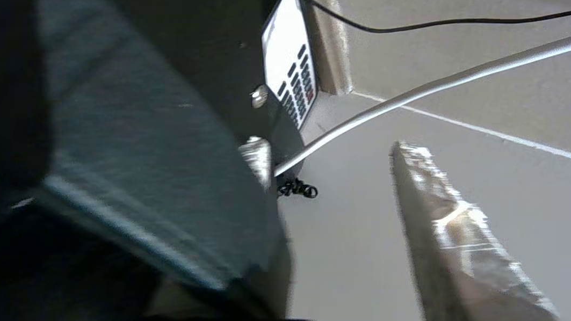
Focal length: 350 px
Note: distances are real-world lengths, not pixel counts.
Input: What is the Euclidean distance between the spot at pixel 388,69 and the spot at pixel 532,177? A rough figure will do.
Output: 8 in
Input: What is the Euclidean distance between the spot at pixel 324,308 and the spot at pixel 564,63? A rough figure will do.
Output: 13 in
Input: What is the Euclidean distance between the spot at pixel 317,275 and the spot at pixel 477,148? A rough figure will do.
Output: 10 in
Input: Tell me how far into the scene the spot at pixel 532,177 sits, measured from the camera. A rough figure will do.
Output: 15 in
Input: What depth would a depth sensor at the camera report for the spot at pixel 388,69? A rough figure will do.
Output: 16 in
Input: For this image, is the camera closer to the spot at pixel 564,63 or not, when compared with the spot at pixel 324,308?
Output: yes
